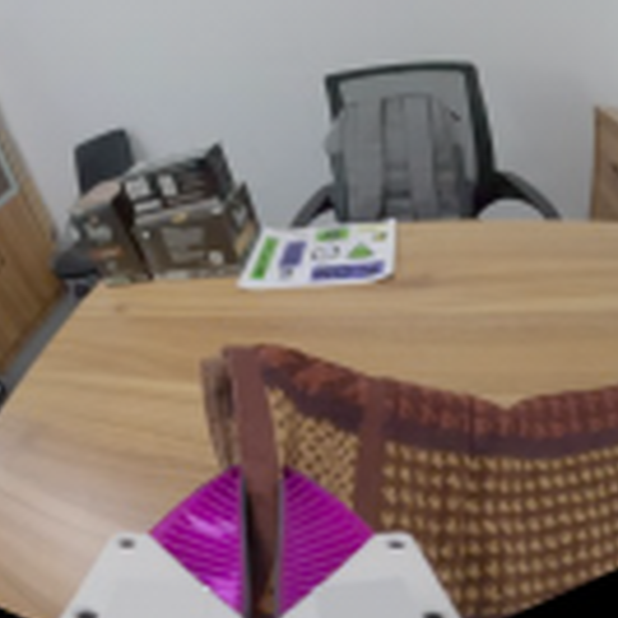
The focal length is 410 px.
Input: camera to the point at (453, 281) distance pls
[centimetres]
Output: 43.8 centimetres
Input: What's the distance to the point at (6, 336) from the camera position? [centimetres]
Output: 176.4 centimetres
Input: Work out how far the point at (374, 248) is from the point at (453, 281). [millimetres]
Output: 121 millimetres
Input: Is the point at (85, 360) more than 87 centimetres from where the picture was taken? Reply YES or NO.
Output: NO
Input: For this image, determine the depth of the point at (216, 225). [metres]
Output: 0.498 metres
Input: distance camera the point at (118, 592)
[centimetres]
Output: 6.8 centimetres
